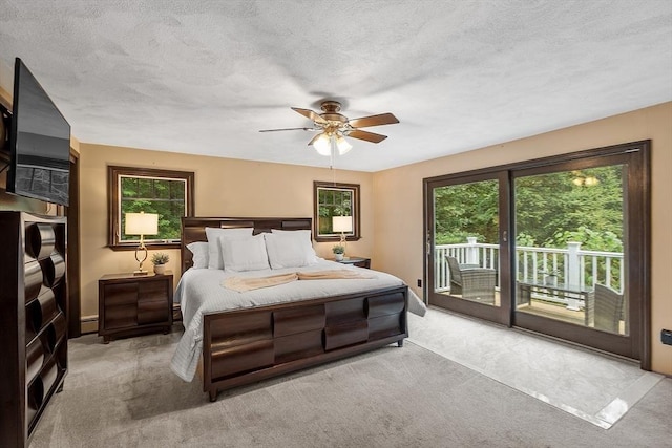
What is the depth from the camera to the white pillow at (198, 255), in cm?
397.4
